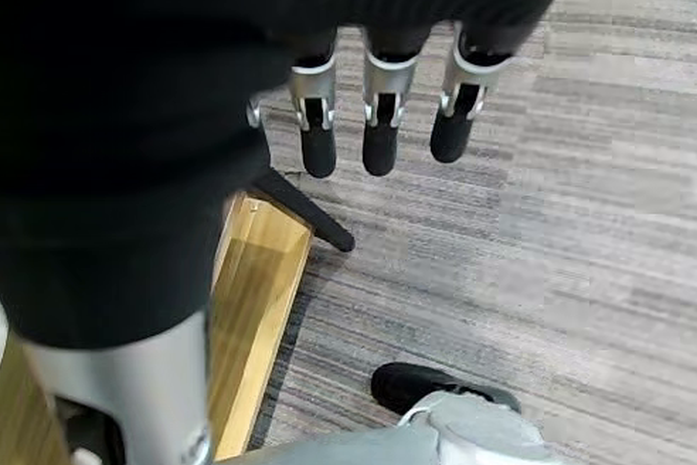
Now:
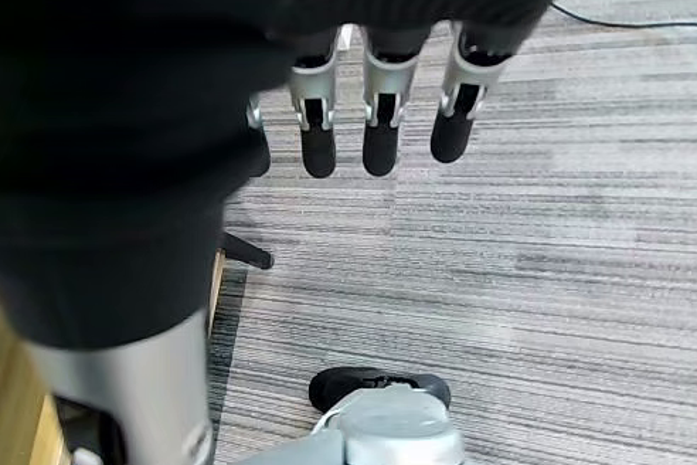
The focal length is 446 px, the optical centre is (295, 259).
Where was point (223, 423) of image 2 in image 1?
[280, 402]
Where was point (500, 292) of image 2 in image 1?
[605, 325]
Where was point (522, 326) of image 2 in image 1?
[623, 366]
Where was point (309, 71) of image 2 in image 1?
on the gripper
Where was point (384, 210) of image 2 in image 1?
[486, 210]
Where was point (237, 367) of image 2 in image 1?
[301, 348]
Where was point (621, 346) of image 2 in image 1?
out of view
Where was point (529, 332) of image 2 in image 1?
[630, 373]
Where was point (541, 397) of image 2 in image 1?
[631, 444]
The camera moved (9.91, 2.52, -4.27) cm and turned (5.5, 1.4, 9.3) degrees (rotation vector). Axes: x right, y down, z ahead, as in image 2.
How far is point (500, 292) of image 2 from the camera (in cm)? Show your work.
Same point in image 1: (605, 325)
Lens distortion: small
With the camera's turn undone = (605, 325) rotated by (-5.5, -1.4, -9.3) degrees = (603, 317)
Disparity in x = 603 - 500 = 103 px
Pixels from centre = 603 - 295 = 308 px
Depth = (focal length * move right - pixels from centre * move ahead) / disparity = (446 * 9.91 - 308 * (-4.27)) / 103 = (4419.86 - (-1315.16)) / 103 = 5735.02 / 103 = 55.7 cm
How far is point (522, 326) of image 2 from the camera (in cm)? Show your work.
Same point in image 1: (623, 366)
Lens distortion: small
With the camera's turn undone = (623, 366) rotated by (-5.5, -1.4, -9.3) degrees = (630, 355)
Disparity in x = 630 - 522 = 108 px
Pixels from centre = 630 - 295 = 335 px
Depth = (focal length * move right - pixels from centre * move ahead) / disparity = (446 * 9.91 - 335 * (-4.27)) / 108 = (4419.86 - (-1430.45)) / 108 = 5850.31 / 108 = 54.2 cm
